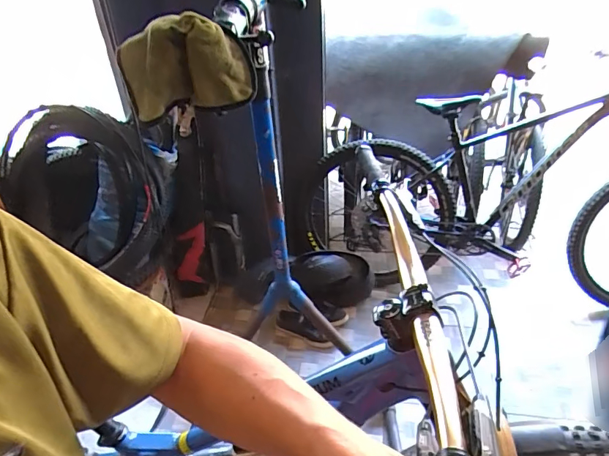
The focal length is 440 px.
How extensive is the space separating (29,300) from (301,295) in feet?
3.537

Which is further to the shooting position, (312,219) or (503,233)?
(503,233)

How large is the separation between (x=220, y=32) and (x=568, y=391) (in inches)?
65.46

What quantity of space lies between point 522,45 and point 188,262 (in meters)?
1.804

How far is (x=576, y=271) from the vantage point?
180.0 cm

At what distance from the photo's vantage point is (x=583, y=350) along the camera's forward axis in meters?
1.704

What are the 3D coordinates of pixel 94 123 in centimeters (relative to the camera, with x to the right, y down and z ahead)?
(-74.2, -36.9, 161.4)

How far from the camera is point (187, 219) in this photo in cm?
192.8

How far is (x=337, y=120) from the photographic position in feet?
8.849

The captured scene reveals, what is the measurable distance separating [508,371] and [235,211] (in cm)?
128.4

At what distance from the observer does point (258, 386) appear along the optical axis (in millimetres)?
351

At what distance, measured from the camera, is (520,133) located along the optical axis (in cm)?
219.0

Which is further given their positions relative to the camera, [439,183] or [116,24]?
[439,183]

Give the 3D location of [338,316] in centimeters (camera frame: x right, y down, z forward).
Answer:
(15.1, 39.0, 191.7)

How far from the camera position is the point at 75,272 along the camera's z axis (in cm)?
29.9

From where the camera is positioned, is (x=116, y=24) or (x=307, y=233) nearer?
(x=116, y=24)

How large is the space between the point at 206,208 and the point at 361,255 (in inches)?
28.45

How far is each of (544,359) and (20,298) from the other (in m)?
1.896

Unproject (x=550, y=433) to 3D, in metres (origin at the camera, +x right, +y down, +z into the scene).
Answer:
(0.405, 0.339, 0.697)

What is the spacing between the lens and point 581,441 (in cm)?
67.6

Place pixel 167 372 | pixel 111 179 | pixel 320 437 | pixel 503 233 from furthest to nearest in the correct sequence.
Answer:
pixel 503 233
pixel 111 179
pixel 167 372
pixel 320 437

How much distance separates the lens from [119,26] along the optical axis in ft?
4.972

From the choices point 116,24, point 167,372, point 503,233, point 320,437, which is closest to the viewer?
point 320,437
